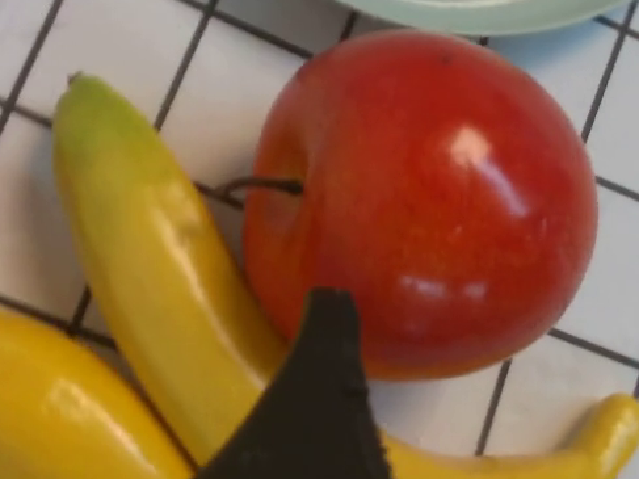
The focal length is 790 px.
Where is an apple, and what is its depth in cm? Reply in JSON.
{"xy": [446, 204], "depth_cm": 16.3}
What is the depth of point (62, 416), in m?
0.19
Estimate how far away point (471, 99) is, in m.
0.17
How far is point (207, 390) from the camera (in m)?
0.19
